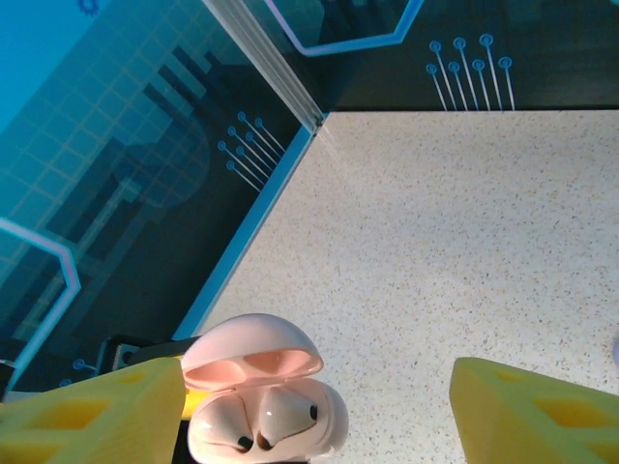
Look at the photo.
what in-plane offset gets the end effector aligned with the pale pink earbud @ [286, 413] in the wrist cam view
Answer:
left: 0.3in / down: 0.7in
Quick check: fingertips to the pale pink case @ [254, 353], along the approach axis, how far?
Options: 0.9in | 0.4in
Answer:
0.4in
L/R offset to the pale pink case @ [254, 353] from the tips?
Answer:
left: 0.7in
